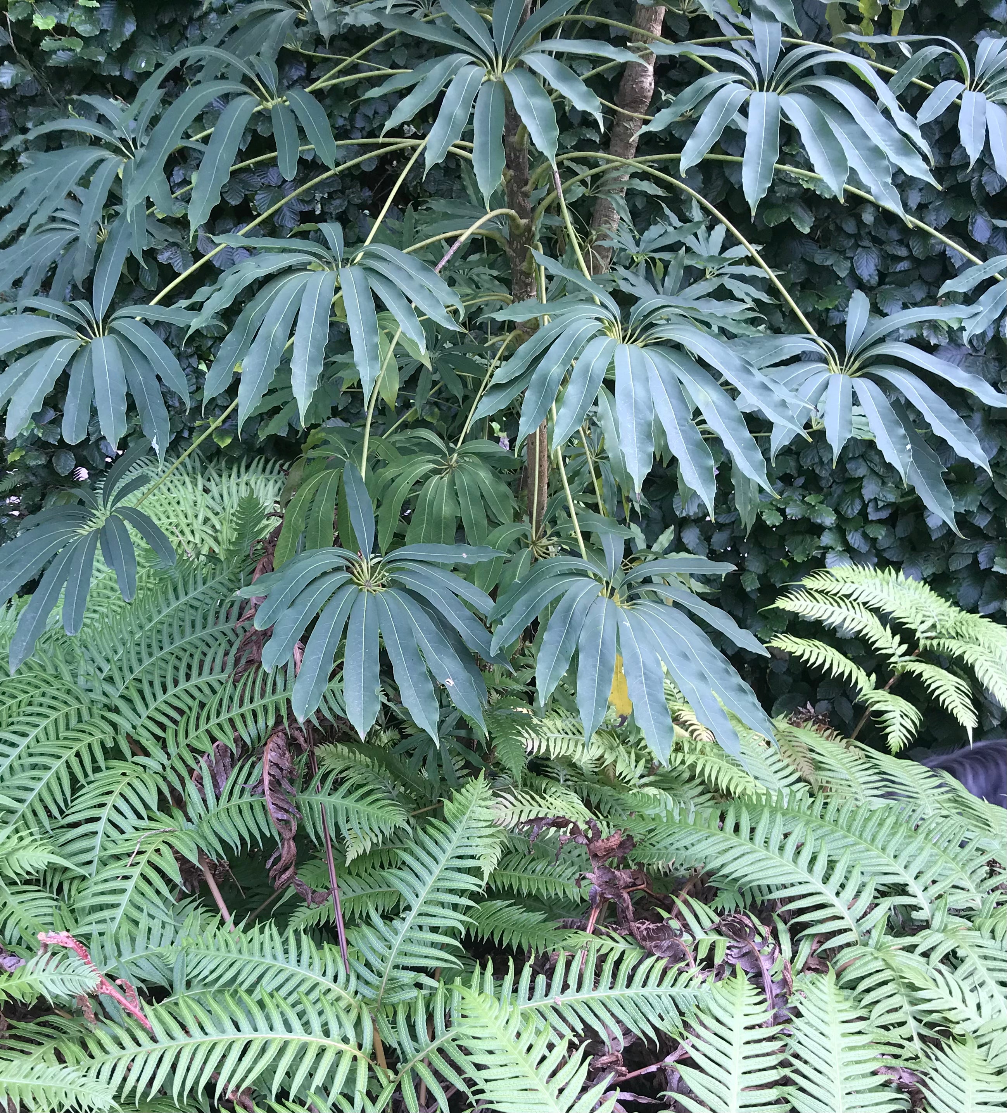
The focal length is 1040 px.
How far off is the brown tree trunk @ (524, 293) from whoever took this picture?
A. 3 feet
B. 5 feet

B. 5 feet

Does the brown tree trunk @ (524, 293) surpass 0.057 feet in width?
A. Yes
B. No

A. Yes

